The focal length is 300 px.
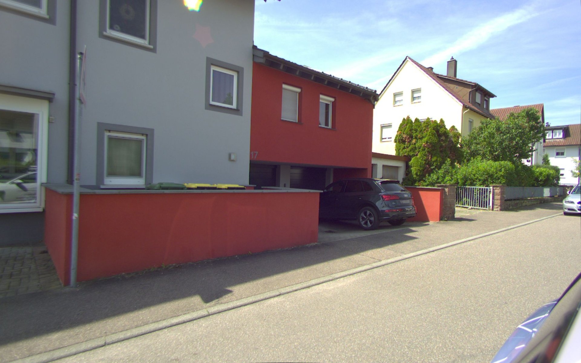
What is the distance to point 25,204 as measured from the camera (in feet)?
18.5

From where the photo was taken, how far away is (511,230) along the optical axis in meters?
9.09

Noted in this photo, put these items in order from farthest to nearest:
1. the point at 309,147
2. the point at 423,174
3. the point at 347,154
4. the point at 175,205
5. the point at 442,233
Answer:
1. the point at 423,174
2. the point at 347,154
3. the point at 309,147
4. the point at 442,233
5. the point at 175,205

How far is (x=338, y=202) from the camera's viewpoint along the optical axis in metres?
10.5

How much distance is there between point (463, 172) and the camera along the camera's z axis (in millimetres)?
15673

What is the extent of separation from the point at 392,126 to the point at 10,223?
2451 centimetres

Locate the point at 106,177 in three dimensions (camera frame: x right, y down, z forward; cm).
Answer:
(-401, -1, 670)

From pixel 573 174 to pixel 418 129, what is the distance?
135ft

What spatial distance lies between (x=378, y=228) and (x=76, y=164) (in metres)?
8.22

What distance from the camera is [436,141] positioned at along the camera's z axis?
1673 centimetres

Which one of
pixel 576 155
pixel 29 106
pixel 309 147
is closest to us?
pixel 29 106

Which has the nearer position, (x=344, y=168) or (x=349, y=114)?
(x=349, y=114)

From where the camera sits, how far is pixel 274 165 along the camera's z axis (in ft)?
39.8

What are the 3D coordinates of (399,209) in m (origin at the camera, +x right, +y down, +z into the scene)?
(3.43, 0.93, 9.09)

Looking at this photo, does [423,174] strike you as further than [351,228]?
Yes

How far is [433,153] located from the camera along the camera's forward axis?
17.0 meters

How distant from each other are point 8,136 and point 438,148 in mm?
18150

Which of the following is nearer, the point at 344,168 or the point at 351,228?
the point at 351,228

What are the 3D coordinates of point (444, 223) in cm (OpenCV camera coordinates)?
(517, 144, 983)

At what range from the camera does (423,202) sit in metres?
11.1

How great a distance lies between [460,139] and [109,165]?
2179 cm

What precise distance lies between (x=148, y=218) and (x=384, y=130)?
24142 millimetres

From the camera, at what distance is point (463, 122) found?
21015 mm
